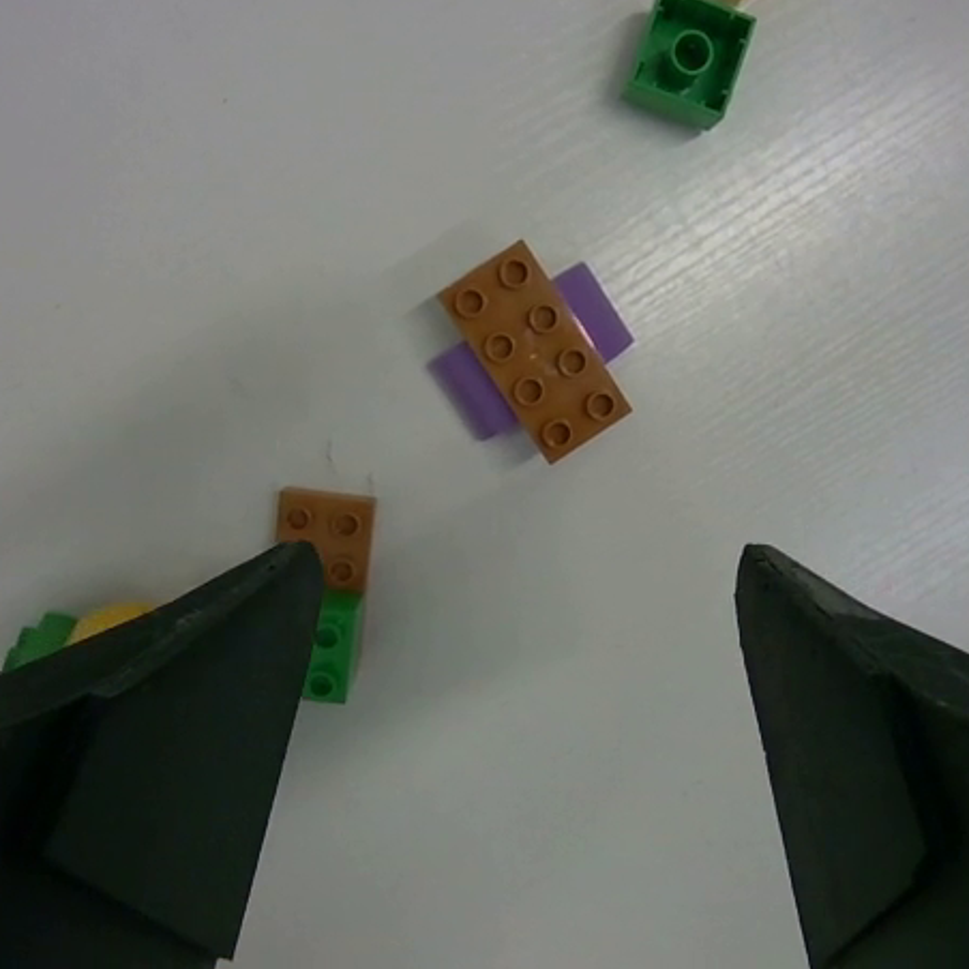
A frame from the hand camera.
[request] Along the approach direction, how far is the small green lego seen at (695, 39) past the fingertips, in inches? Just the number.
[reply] 7.2
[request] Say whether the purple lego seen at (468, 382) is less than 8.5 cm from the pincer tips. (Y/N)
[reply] N
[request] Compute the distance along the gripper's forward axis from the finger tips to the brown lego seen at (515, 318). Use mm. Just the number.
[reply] 116
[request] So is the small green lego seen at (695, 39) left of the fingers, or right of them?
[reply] right
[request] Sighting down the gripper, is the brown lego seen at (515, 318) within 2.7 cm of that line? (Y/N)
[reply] N
